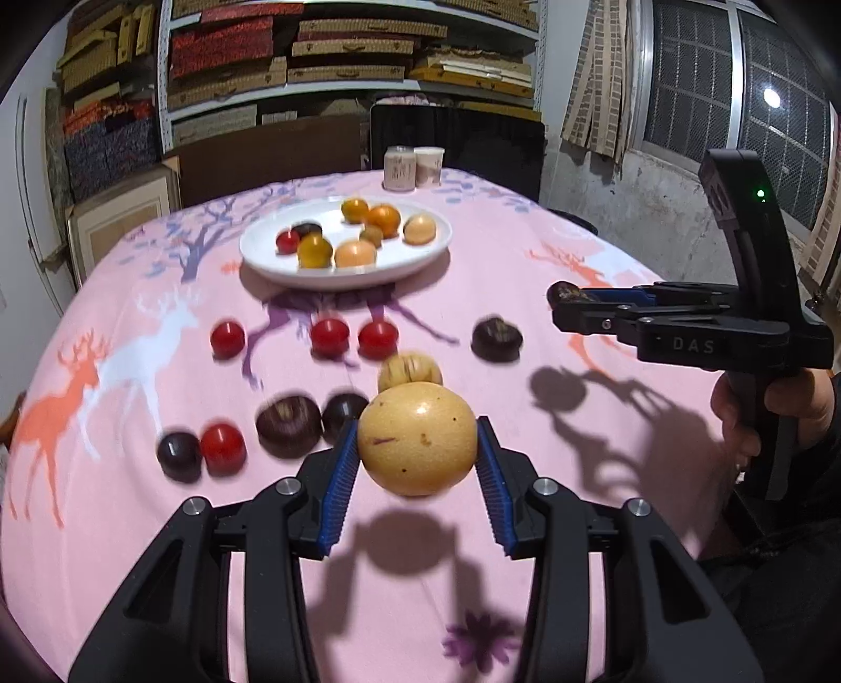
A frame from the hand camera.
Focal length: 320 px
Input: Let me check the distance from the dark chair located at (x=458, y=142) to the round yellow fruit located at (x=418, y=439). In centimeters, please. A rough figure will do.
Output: 159 cm
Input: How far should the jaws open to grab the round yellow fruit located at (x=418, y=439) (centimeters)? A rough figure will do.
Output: 4 cm
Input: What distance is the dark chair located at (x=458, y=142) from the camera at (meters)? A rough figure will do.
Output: 1.32 m
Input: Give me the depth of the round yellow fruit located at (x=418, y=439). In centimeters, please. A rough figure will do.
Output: 10 cm
